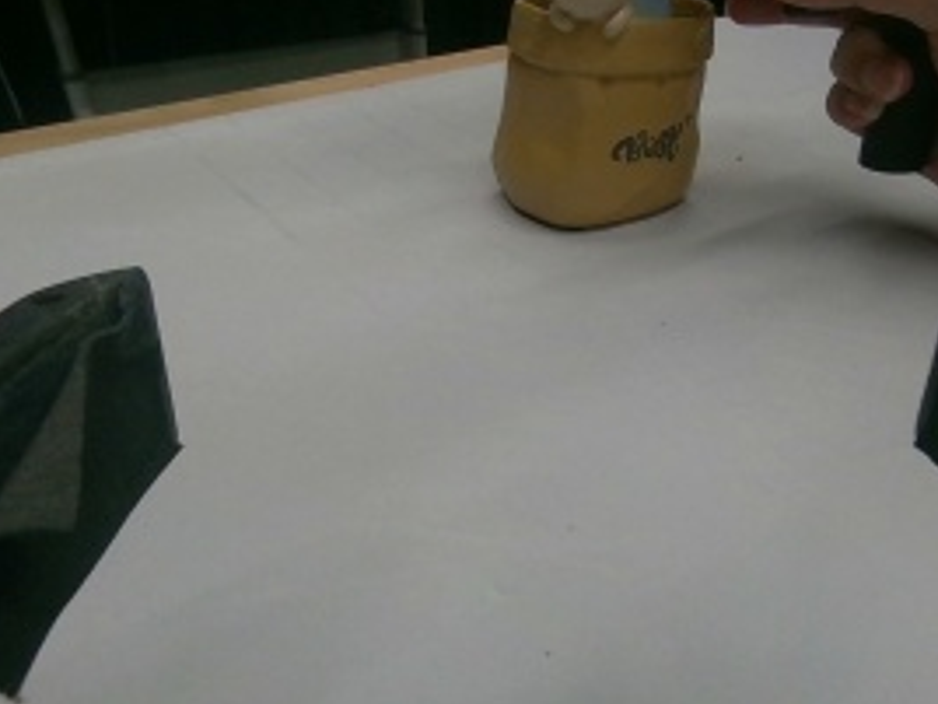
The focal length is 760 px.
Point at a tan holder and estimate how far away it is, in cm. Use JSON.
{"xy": [596, 127], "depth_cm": 27.5}
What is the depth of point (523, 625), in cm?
15.6
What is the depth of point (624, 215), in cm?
30.0
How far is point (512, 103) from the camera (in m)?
0.291
